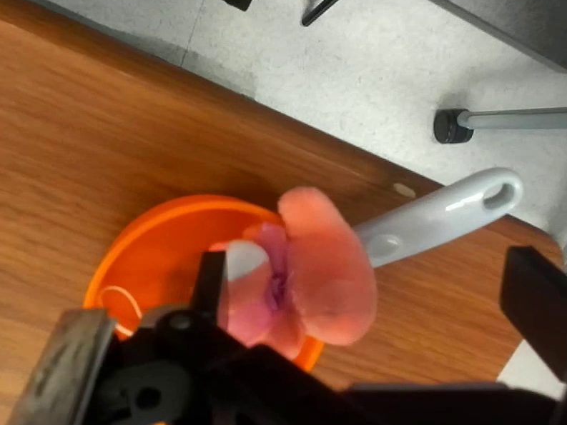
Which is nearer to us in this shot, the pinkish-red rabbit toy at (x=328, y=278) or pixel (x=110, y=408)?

pixel (x=110, y=408)

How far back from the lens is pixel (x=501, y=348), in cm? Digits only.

24.4

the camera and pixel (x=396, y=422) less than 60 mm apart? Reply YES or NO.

NO

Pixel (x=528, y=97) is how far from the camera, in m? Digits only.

1.001

